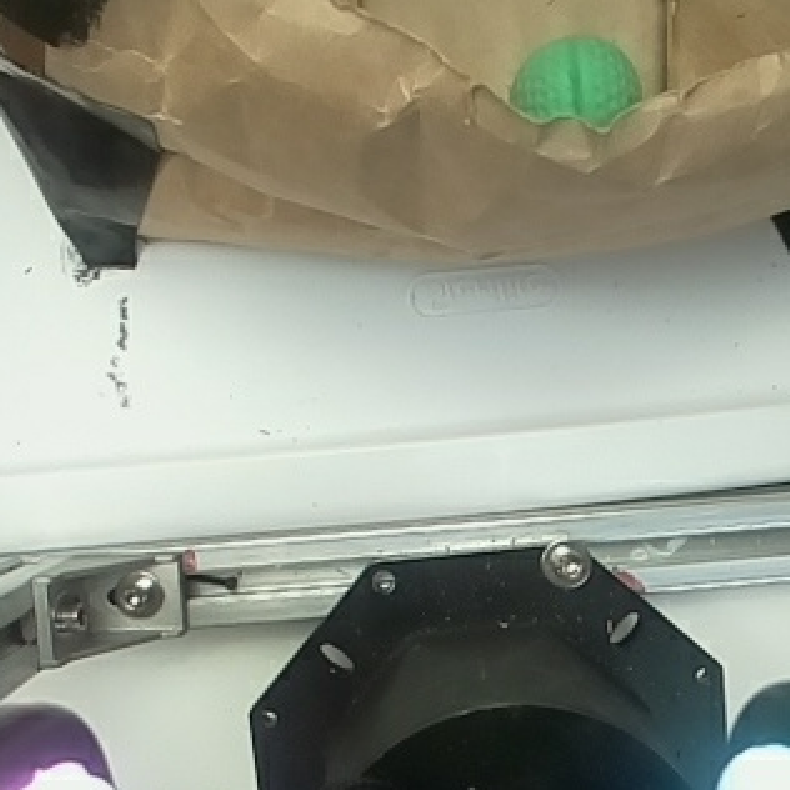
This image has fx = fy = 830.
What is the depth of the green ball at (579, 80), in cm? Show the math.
Real size ~ 3.9 cm
Edge pixels: (518, 73), (642, 88)
Size in pixels = sqrt((642 - 518)**2 + (88 - 73)**2) = 125 px
Distance from the camera = focal length * real size / size in pixels = 830 * 3.9 / 125 = 25.9 cm
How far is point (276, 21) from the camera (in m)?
0.142
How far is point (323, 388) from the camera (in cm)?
28.2
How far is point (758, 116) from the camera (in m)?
0.145
